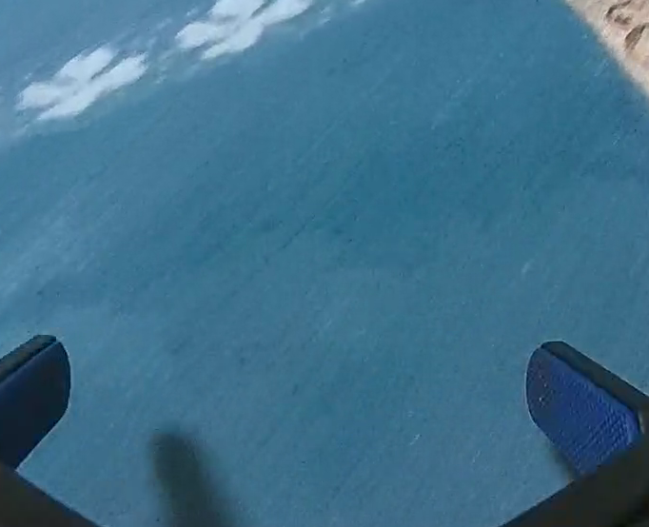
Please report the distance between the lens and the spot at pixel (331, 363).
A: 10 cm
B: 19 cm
B

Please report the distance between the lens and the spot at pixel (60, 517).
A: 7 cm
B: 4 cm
A

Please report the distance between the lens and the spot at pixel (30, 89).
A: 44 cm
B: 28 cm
B

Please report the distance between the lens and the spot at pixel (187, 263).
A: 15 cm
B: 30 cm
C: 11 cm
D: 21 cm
D

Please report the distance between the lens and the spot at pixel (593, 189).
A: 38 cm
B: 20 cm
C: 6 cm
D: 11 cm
B

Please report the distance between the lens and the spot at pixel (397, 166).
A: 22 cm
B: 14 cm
A

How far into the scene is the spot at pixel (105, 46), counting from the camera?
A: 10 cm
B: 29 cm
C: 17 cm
B

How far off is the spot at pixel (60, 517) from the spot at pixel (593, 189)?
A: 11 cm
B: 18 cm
B

